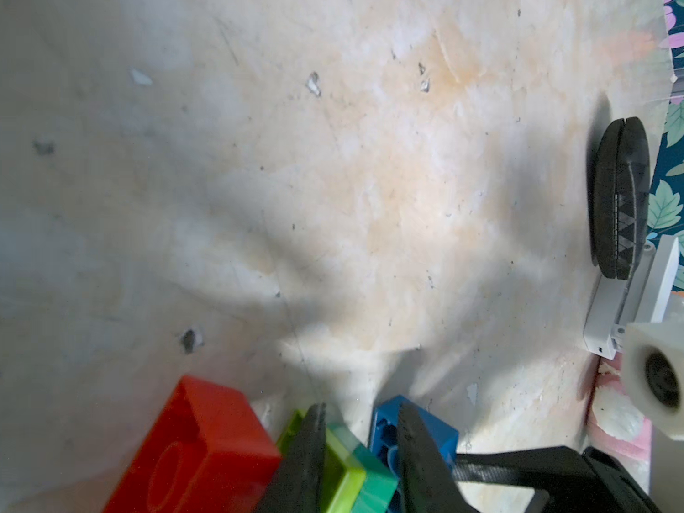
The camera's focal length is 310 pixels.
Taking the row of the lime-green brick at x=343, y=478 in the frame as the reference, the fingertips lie above it.
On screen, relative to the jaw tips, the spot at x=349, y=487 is lower.
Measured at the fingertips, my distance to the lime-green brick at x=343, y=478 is 0.031 m.
